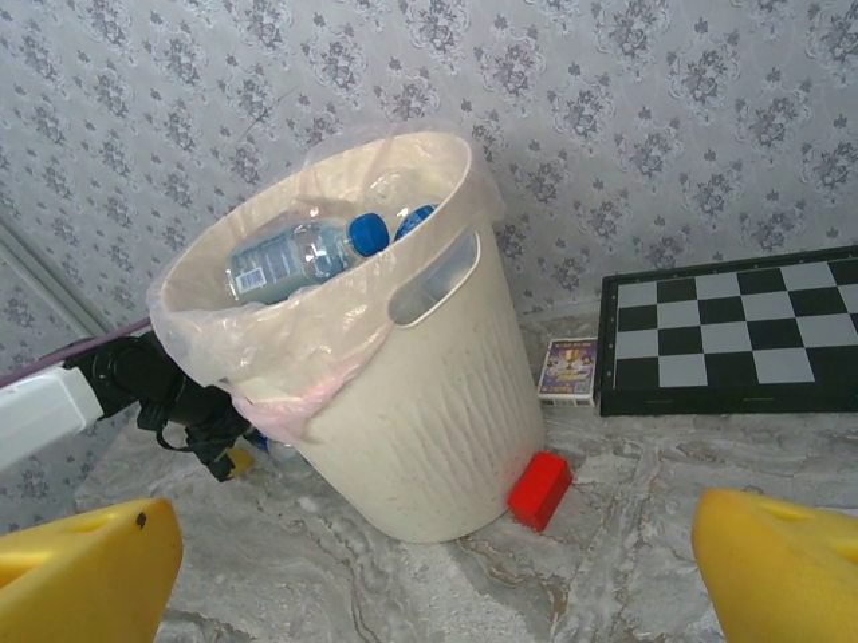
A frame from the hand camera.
To make space for a caption beside the bottle at (x=299, y=255), away from the small red block at (x=538, y=494), should the image be padded on the right or left edge?
[A] right [B] left
Answer: [B]
If a gripper meant to grasp the rightmost of the bottle at (x=299, y=255) or the small red block at (x=538, y=494) in the image slipped onto the other one, which did it end up grasping?
[A] the bottle [B] the small red block
Answer: [A]
